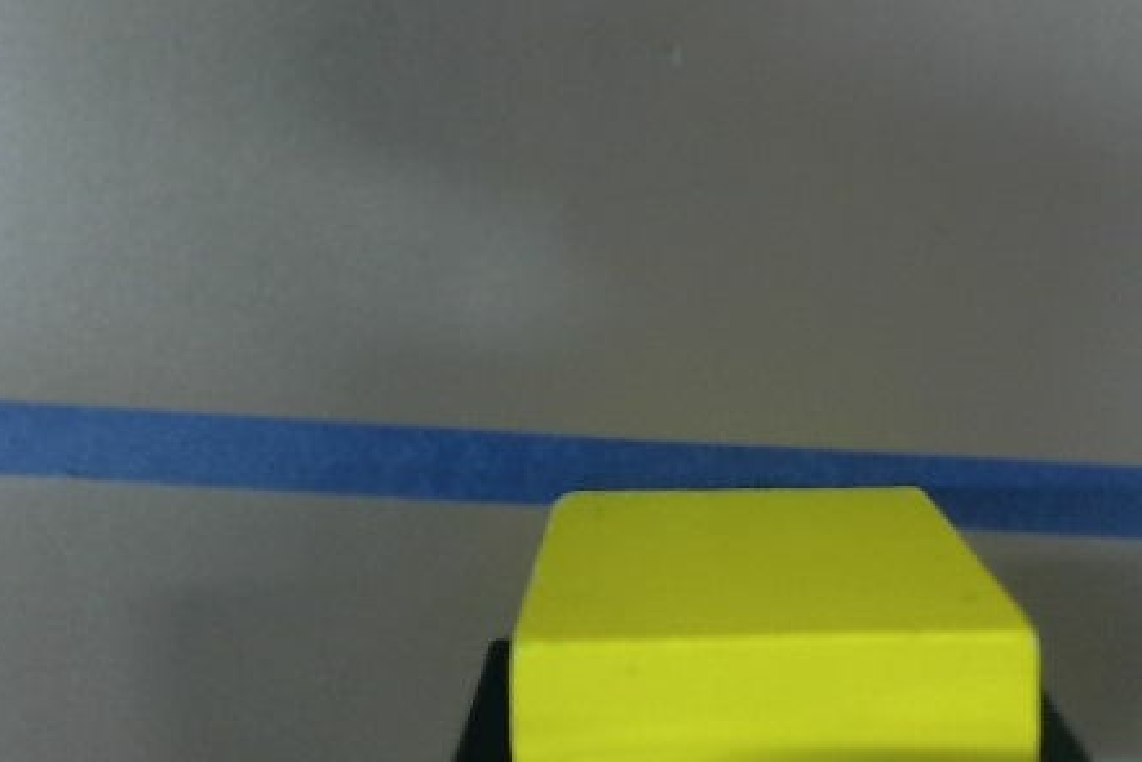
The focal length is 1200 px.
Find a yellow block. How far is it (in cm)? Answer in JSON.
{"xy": [776, 685], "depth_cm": 12.1}
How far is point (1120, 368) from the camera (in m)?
0.174
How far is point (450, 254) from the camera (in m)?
0.171
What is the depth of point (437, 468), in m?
0.174
